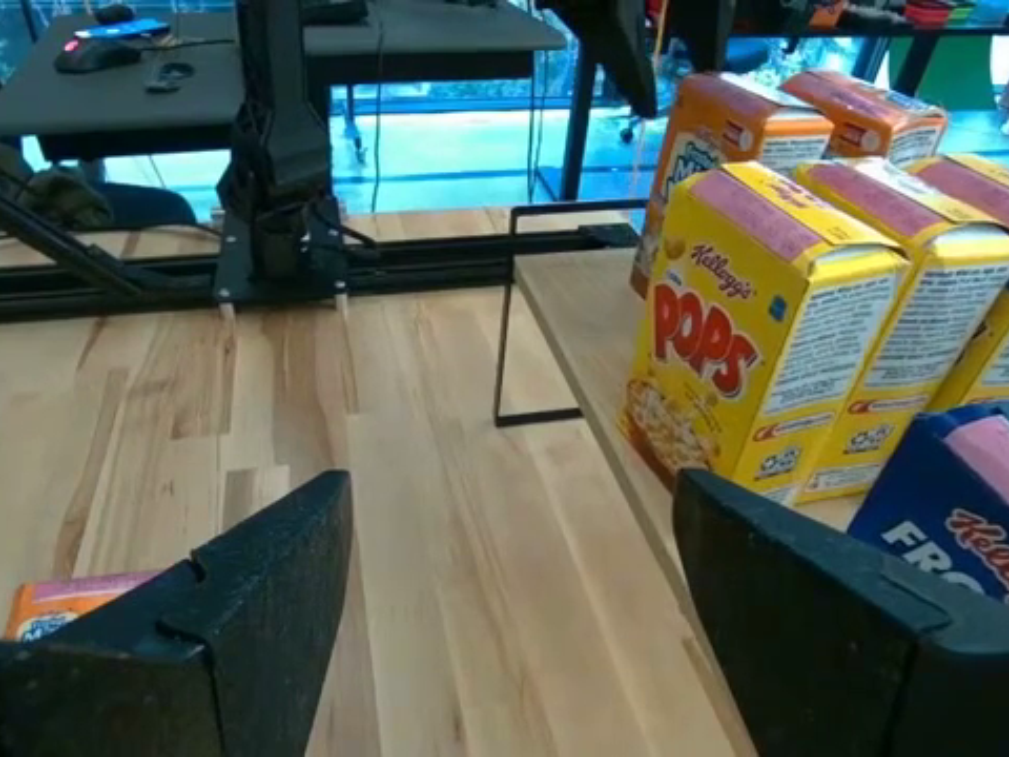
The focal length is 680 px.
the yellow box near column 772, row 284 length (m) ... 0.12
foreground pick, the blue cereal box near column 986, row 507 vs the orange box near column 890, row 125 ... blue cereal box
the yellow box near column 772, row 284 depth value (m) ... 0.21
